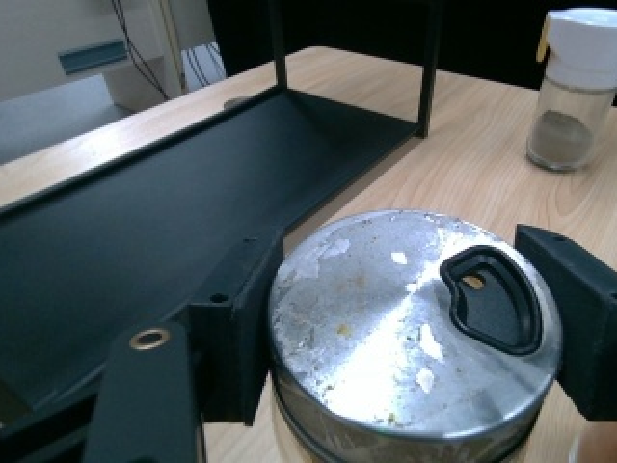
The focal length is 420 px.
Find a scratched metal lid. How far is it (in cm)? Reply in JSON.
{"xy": [415, 328], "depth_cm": 7.3}
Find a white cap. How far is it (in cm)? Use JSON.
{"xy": [590, 35], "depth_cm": 36.3}
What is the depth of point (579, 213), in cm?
38.9
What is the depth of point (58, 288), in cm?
28.8
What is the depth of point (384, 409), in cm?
6.2
